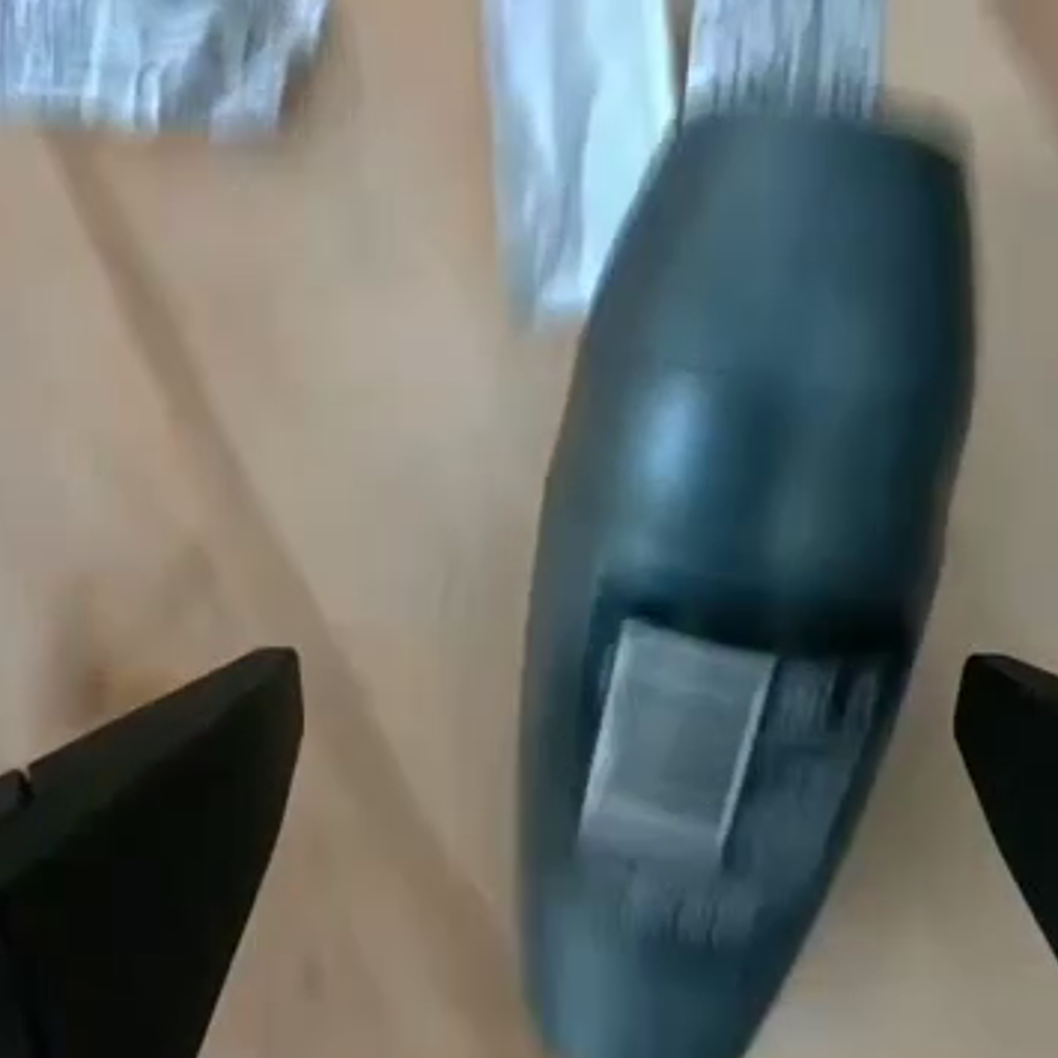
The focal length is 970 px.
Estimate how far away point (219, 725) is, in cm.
8.6
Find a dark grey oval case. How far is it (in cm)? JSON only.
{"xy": [737, 537], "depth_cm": 9.7}
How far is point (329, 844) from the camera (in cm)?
13.1
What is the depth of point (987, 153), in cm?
13.9
